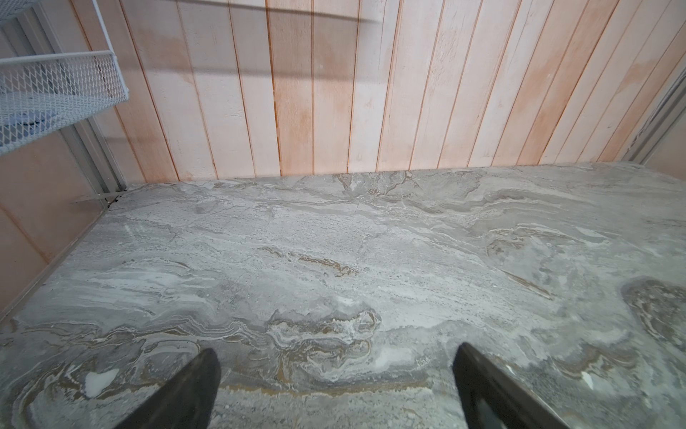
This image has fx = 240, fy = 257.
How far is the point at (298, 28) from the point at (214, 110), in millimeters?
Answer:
roughly 183 mm
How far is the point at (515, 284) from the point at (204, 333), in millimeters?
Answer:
roughly 327 mm
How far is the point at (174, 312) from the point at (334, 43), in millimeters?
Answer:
roughly 413 mm
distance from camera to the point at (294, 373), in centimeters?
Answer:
roughly 19.2 cm
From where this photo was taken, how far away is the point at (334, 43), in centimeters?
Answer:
roughly 38.9 cm
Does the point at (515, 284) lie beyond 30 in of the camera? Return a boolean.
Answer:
false
